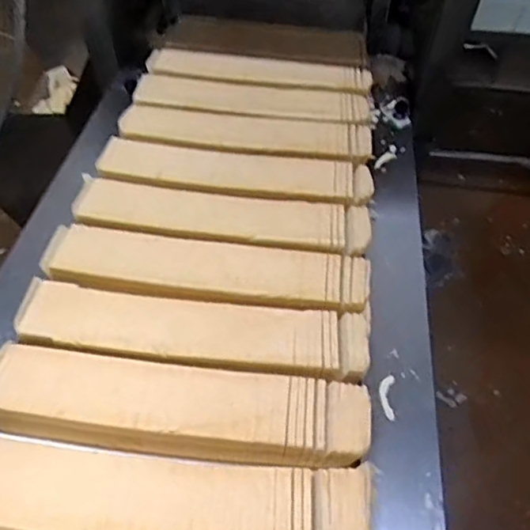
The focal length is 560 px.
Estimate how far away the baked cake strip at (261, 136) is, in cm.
83.0
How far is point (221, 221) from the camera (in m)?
0.704
